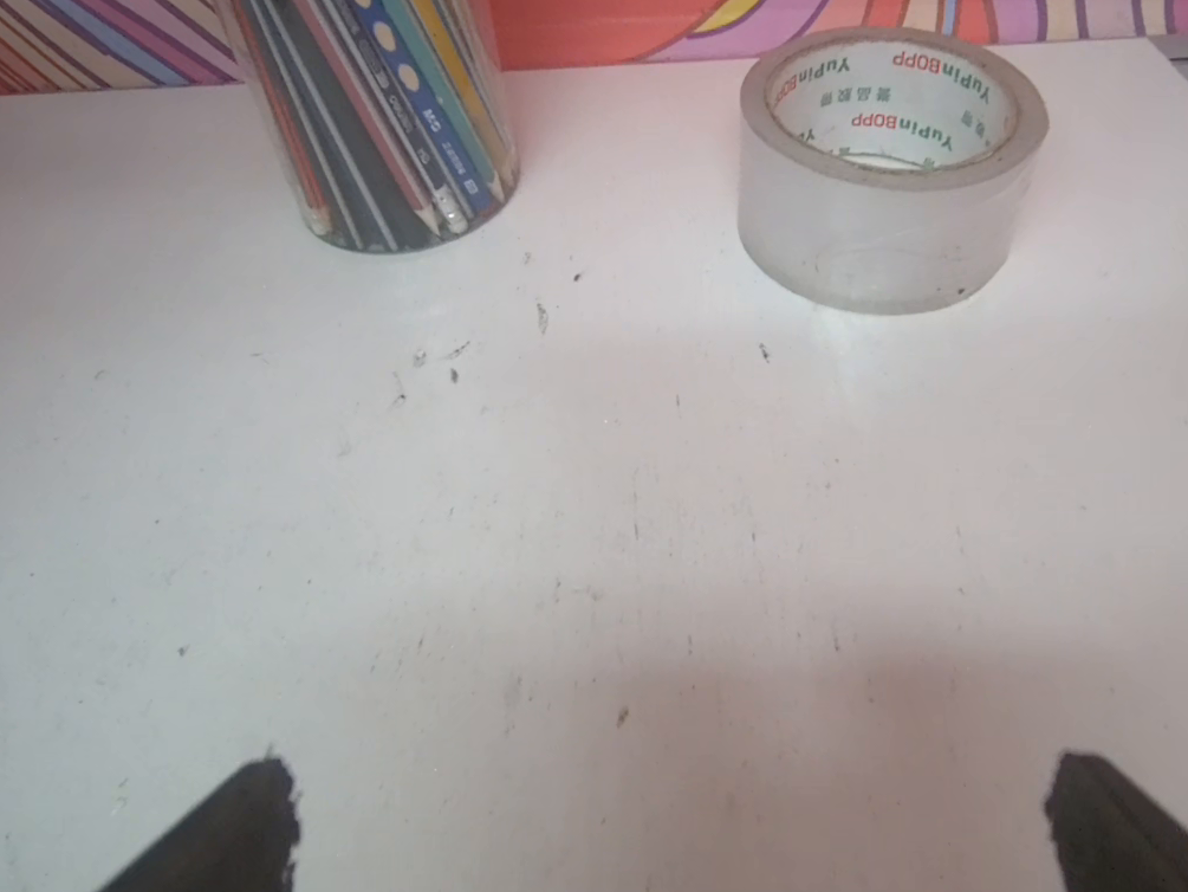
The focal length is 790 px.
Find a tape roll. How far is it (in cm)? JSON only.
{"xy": [894, 125], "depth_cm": 30.9}
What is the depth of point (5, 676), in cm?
18.9
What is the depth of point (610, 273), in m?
0.279
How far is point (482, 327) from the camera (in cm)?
26.2
